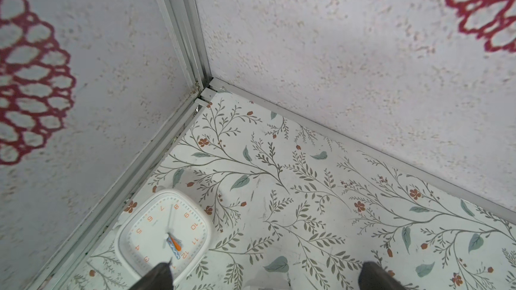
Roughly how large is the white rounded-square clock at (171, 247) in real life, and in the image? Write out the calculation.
Physical size ~ 9.2 cm
Endpoints: (137, 211), (192, 270)
Size in the image = sqrt((192 - 137)**2 + (270 - 211)**2) = 81 px
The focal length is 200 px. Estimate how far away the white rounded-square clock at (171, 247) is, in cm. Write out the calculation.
Depth = focal length * physical size / size in the image = 200 * 9.2 / 81 = 22.7 cm
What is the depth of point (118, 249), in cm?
21.6
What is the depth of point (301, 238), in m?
0.269
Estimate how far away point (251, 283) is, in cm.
24.5
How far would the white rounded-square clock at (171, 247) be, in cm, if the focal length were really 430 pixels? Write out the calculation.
Depth = focal length * physical size / size in the image = 430 * 9.2 / 81 = 48.8 cm
